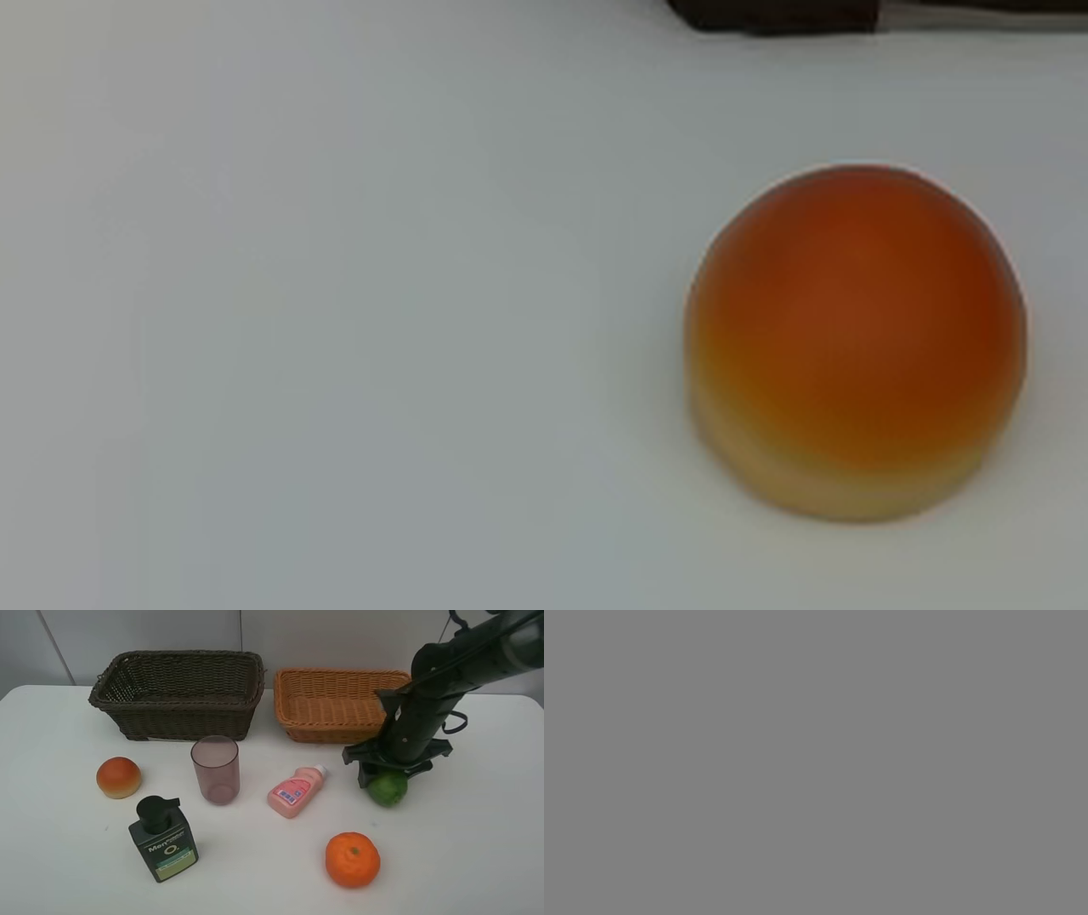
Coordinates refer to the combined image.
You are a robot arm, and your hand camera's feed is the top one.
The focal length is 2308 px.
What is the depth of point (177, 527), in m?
0.450
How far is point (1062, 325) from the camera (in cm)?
48.1
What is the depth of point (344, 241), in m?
0.493
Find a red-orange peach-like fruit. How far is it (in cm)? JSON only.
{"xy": [857, 334], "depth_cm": 42.3}
